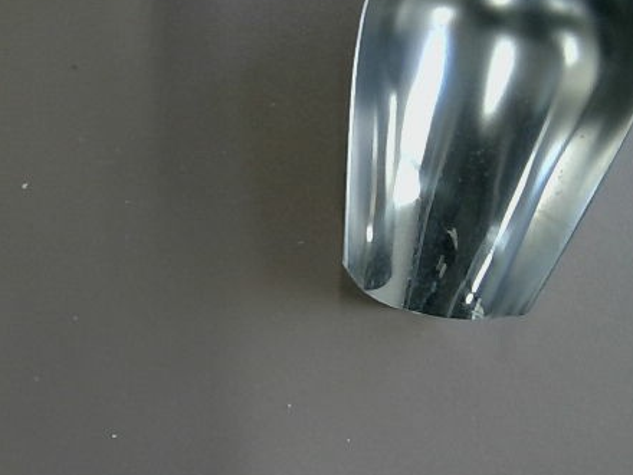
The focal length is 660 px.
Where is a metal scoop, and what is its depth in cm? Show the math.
Pixel: (502, 114)
Edge pixels: (349, 87), (632, 122)
Span in the image = √((632 - 349)² + (122 - 87)²) = 285 px
Physical span ≈ 9.7 cm
Distance = focal length × physical span / span in the image = 660 × 9.7 / 285 = 22.5 cm
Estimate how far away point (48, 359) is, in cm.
26.2
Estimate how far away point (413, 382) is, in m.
0.26
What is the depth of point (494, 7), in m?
0.23
